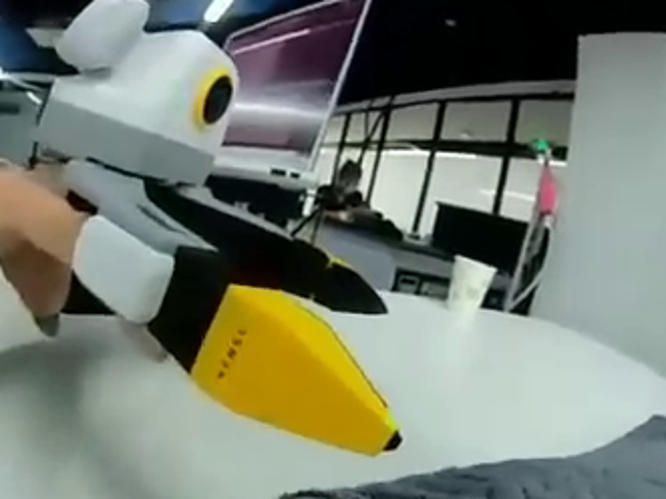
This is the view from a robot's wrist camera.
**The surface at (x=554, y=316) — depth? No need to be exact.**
About 97 in.

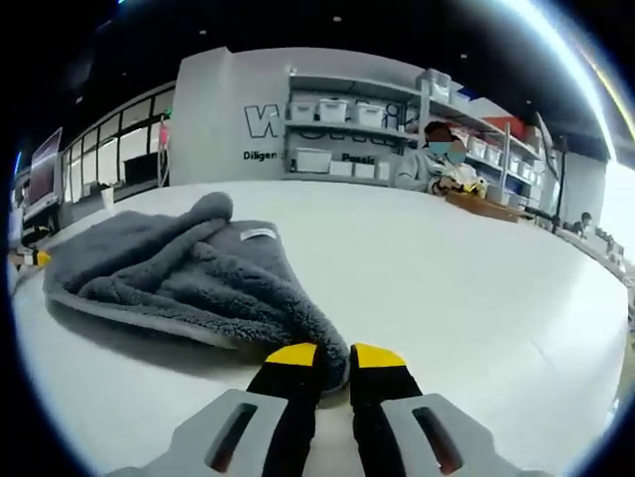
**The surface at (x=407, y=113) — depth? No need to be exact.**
About 92 in.

